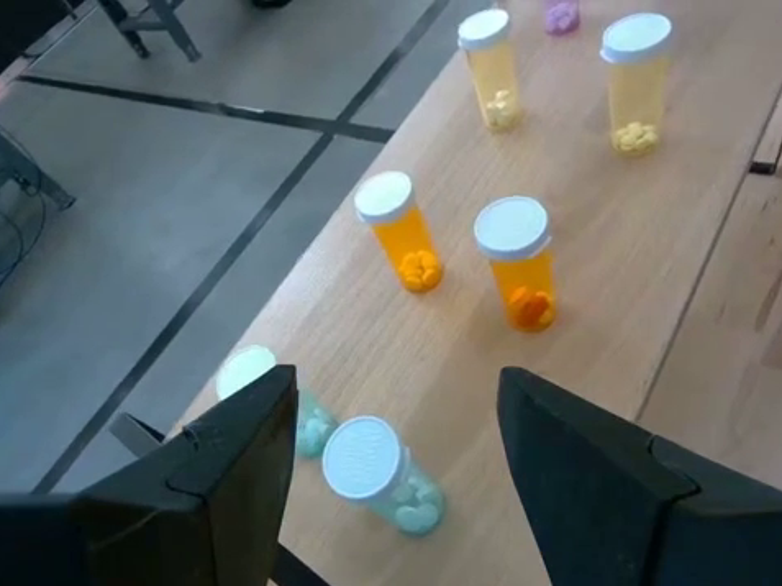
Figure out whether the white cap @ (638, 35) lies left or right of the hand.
right

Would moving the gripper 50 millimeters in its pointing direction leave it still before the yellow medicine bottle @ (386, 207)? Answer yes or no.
yes

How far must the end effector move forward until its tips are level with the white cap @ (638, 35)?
around 150 millimeters

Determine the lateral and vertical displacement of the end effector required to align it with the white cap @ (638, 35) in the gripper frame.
right 107 millimeters, up 84 millimeters

